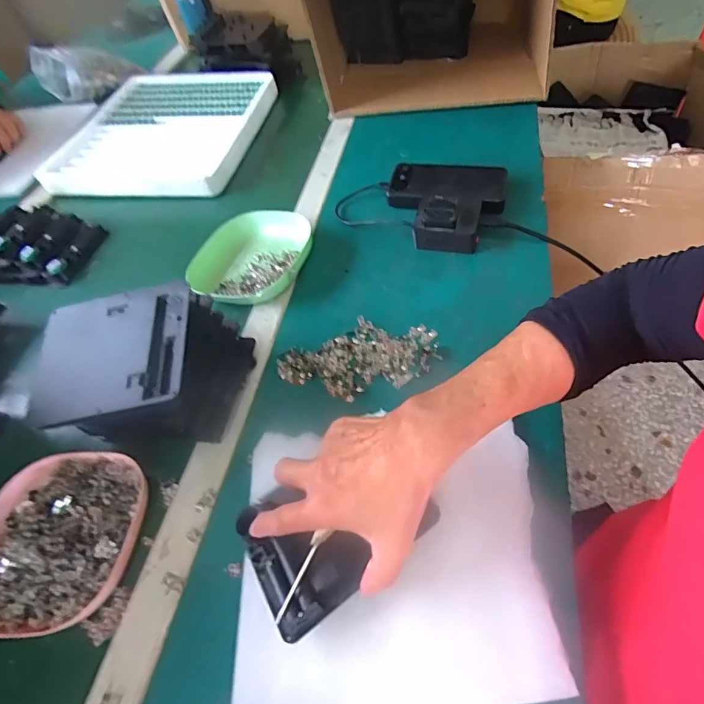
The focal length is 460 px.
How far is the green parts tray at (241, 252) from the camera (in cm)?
56.5
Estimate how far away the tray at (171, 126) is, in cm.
77.9
